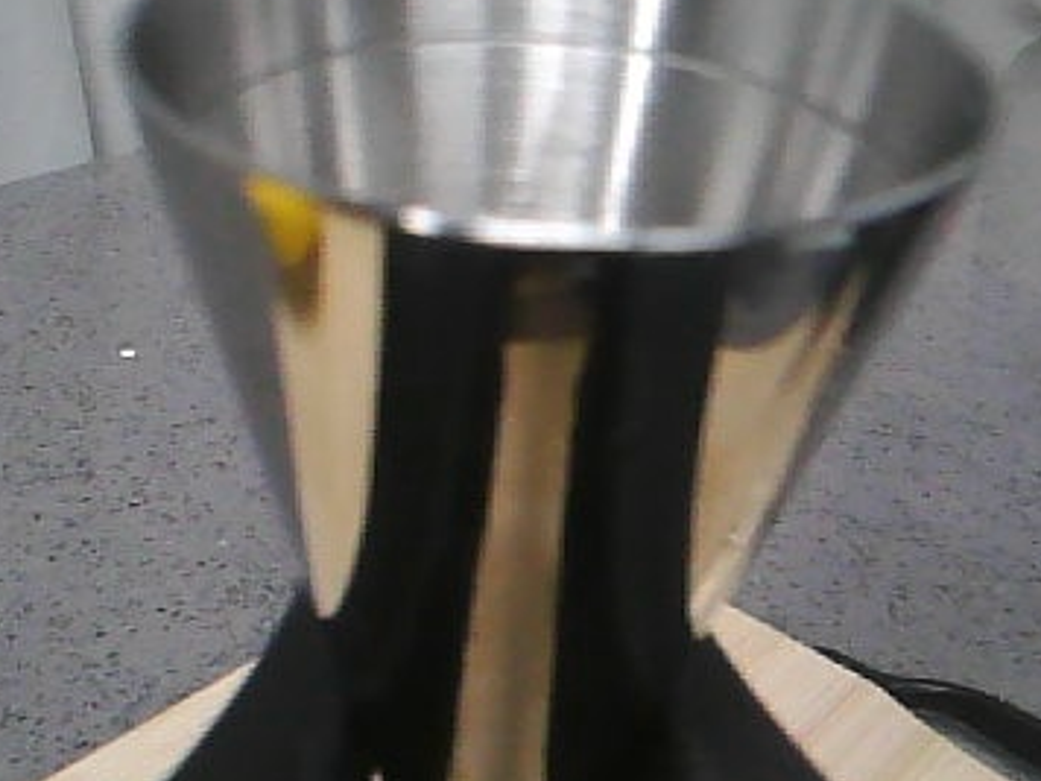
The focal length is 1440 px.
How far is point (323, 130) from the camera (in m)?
0.097
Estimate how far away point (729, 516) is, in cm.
7.0
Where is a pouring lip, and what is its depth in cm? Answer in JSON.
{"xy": [504, 232], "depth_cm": 5.4}
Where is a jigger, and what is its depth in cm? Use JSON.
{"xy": [557, 197], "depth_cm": 9.6}
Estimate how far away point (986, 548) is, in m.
0.399
